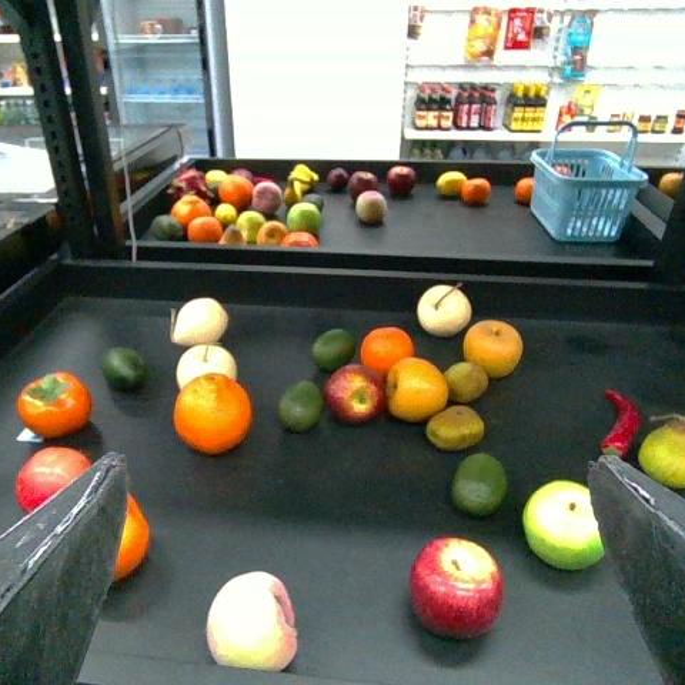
- Is the red apple near (455, 577) at a distance of less than 24 centimeters from the tips of the gripper fingers?
a: No
b: Yes
- a
